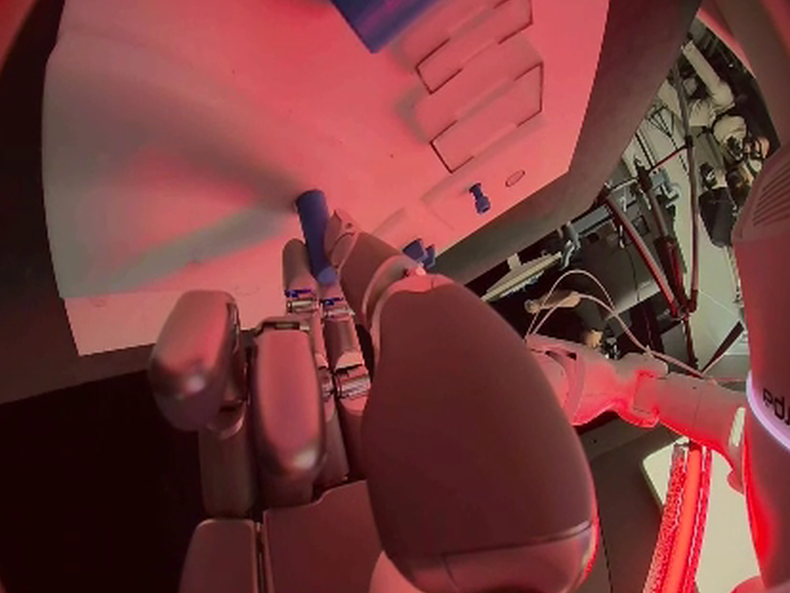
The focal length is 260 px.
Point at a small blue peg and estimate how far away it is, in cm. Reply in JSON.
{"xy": [313, 218], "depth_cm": 12.4}
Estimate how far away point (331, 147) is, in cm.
11.7
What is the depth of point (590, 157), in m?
0.256
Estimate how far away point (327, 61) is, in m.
0.076
